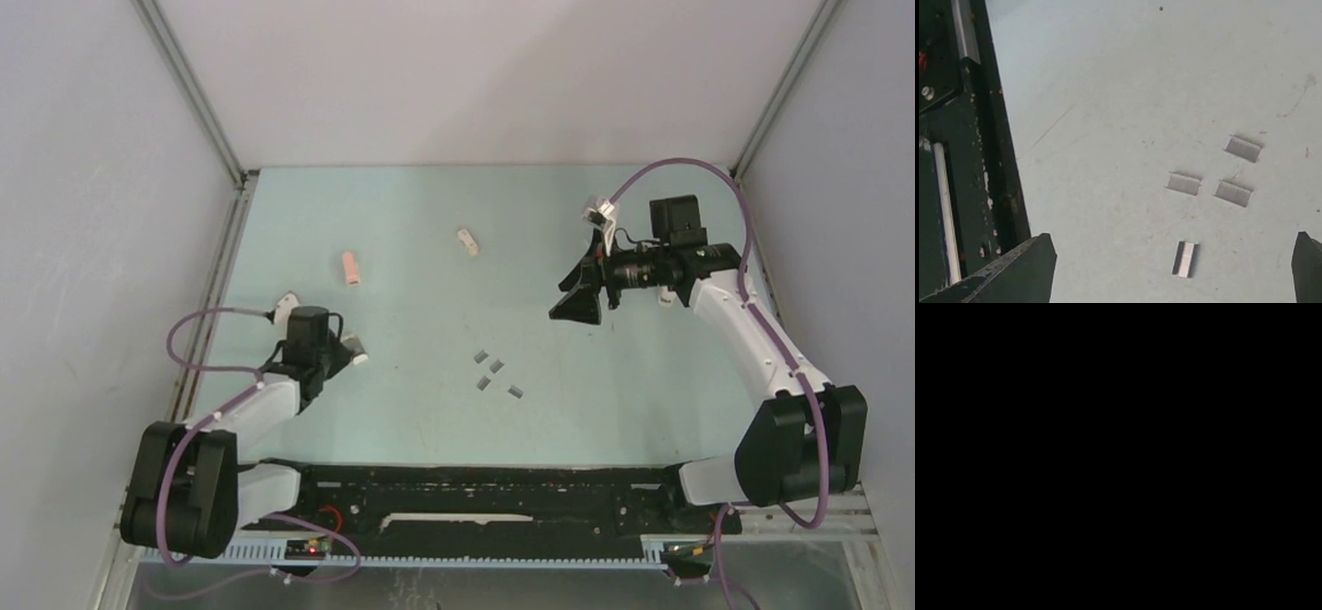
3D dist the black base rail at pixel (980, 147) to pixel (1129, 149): 16.7 cm
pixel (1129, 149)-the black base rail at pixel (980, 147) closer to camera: pixel (1129, 149)
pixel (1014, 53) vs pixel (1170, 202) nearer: pixel (1170, 202)
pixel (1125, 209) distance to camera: 40.4 cm
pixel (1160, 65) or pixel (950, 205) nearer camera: pixel (1160, 65)
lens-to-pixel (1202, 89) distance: 40.5 cm
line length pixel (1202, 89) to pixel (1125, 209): 11.6 cm
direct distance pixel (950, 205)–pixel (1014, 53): 16.5 cm
